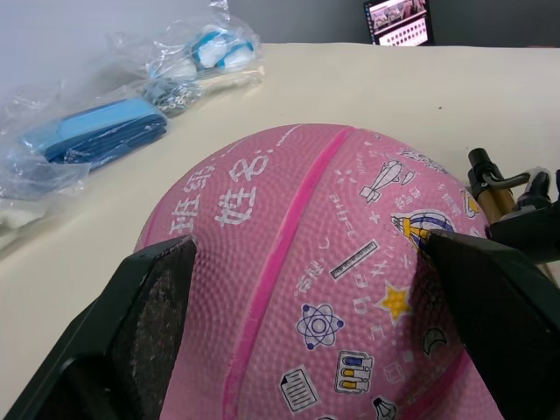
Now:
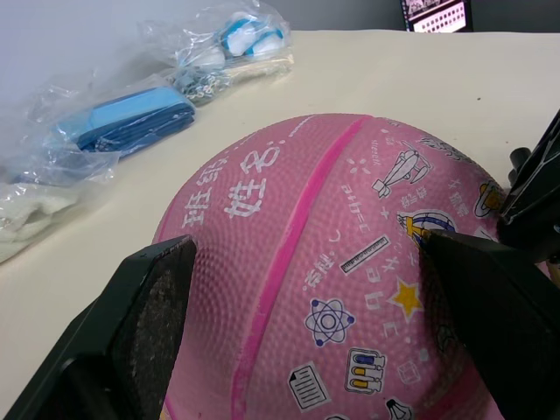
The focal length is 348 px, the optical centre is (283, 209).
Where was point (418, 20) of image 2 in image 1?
[383, 34]
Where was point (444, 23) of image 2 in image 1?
[408, 37]
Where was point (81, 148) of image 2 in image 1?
[49, 160]
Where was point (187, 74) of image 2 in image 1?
[158, 86]
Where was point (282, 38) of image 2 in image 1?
[252, 50]
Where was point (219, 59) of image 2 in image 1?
[190, 71]
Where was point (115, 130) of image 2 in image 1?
[84, 142]
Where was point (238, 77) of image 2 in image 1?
[210, 88]
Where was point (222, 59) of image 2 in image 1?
[194, 71]
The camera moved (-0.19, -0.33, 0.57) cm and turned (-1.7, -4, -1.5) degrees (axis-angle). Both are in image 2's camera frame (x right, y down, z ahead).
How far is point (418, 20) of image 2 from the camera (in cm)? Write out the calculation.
Match in image 1: (383, 34)
Lens distortion: small
Corrected for the turn = (383, 34) rotated by (1.7, 4, 1.5) degrees = (417, 20)
Disparity in x = 417 - 418 = -1 px, too small to triangulate
Depth: about 95.5 cm
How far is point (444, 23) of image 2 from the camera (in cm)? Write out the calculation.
Match in image 1: (408, 37)
Lens distortion: small
Corrected for the turn = (408, 37) rotated by (1.7, 4, 1.5) degrees = (443, 23)
Disparity in x = 443 - 444 = -1 px, too small to triangulate
Depth: about 99.9 cm
